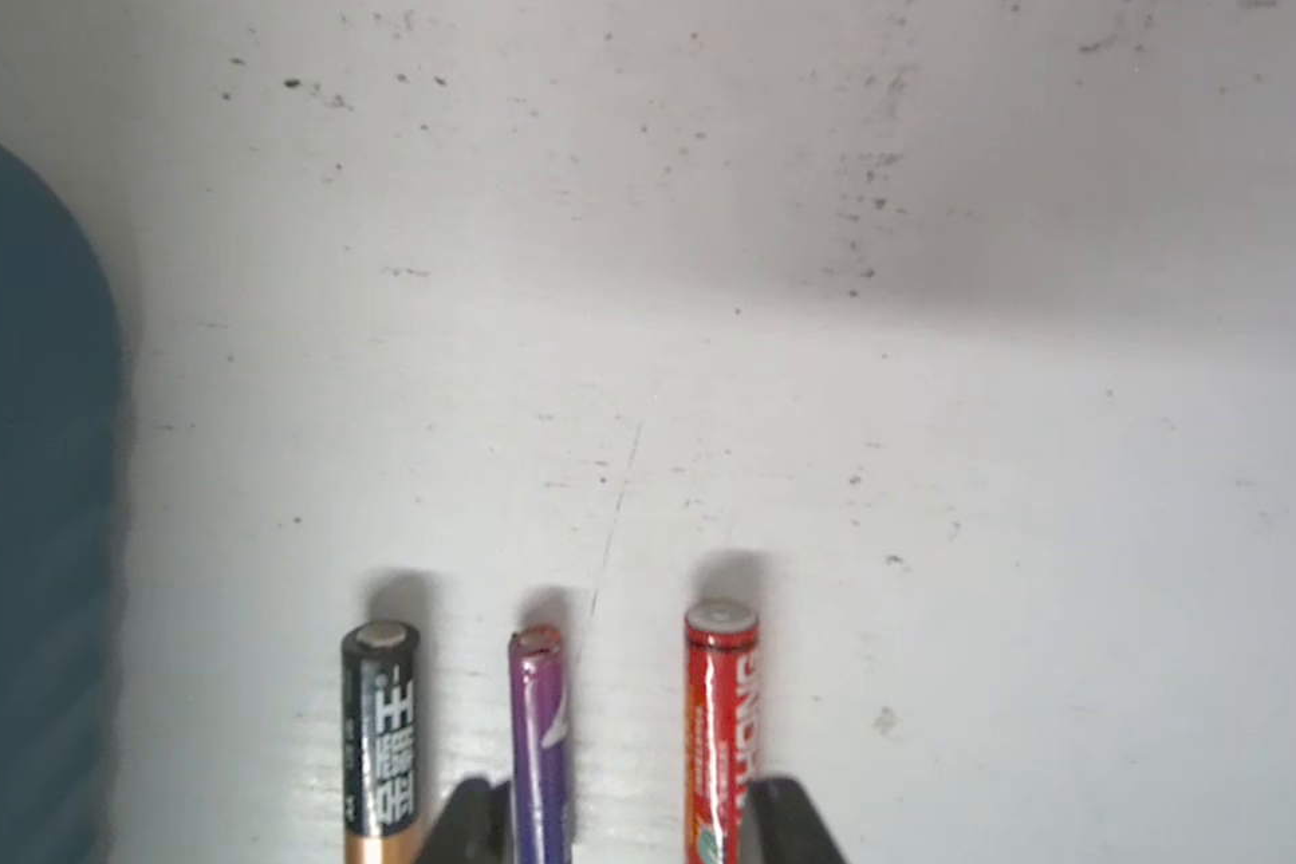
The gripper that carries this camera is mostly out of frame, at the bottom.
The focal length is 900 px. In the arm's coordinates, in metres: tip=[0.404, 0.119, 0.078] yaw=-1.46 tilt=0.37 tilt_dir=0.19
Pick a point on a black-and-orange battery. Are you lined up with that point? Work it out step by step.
Black-and-orange battery: pixel (383, 831)
Where the gripper would land: (624, 572)
Error right in the picture ≈ -0.043 m
Error up in the picture ≈ -0.041 m
Picture right, in the arm's axes = (cos(yaw), sin(yaw)) = (cos(-1.46), sin(-1.46)) = (0.111, -0.994)
Picture up, in the arm's axes = (-sin(yaw), cos(yaw)) = (0.994, 0.111)
Move = error right × picture right + error up × picture up = -0.043 × (0.111, -0.994) + (-0.041) × (0.994, 0.111) = (-0.046, 0.038) m
New position = tip + move = (0.404, 0.119) + (-0.046, 0.038) = (0.358, 0.157) m
Length of the move = √((-0.046)² + 0.038²) = 0.060 m
Lined up (within 0.02 m)? 0.060 ≥ 0.02, so no
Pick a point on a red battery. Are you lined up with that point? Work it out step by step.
Red battery: pixel (724, 707)
Where the gripper would land: (624, 572)
Error right in the picture ≈ 0.017 m
Error up in the picture ≈ -0.017 m
Picture right, in the arm's axes = (cos(yaw), sin(yaw)) = (cos(-1.46), sin(-1.46)) = (0.111, -0.994)
Picture up, in the arm's axes = (-sin(yaw), cos(yaw)) = (0.994, 0.111)
Move = error right × picture right + error up × picture up = 0.017 × (0.111, -0.994) + (-0.017) × (0.994, 0.111) = (-0.015, -0.019) m
New position = tip + move = (0.404, 0.119) + (-0.015, -0.019) = (0.389, 0.100) m
Length of the move = √((-0.015)² + (-0.019)²) = 0.024 m
Lined up (within 0.02 m)? 0.024 ≥ 0.02, so no
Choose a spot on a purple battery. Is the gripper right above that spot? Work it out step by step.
Purple battery: pixel (536, 658)
Where the gripper would land: (624, 572)
Error right in the picture ≈ -0.015 m
Error up in the picture ≈ -0.011 m
Picture right, in the arm's axes = (cos(yaw), sin(yaw)) = (cos(-1.46), sin(-1.46)) = (0.111, -0.994)
Picture up, in the arm's axes = (-sin(yaw), cos(yaw)) = (0.994, 0.111)
Move = error right × picture right + error up × picture up = -0.015 × (0.111, -0.994) + (-0.011) × (0.994, 0.111) = (-0.013, 0.014) m
New position = tip + move = (0.404, 0.119) + (-0.013, 0.014) = (0.391, 0.133) m
Length of the move = √((-0.013)² + 0.014²) = 0.019 m
Lined up (within 0.02 m)? 0.019 < 0.02, so yes
